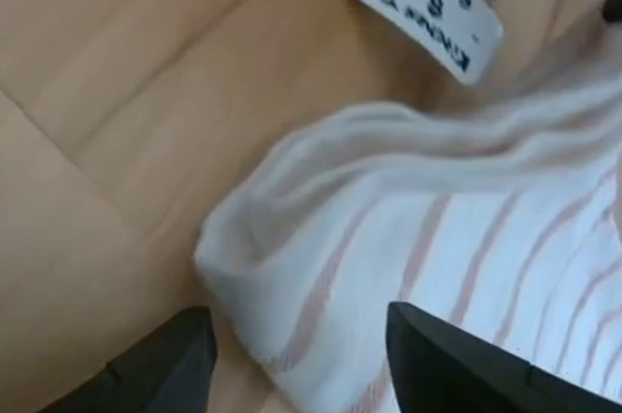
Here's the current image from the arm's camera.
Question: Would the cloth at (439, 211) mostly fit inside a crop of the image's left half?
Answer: No.

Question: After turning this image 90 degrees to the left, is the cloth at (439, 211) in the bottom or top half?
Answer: Top.

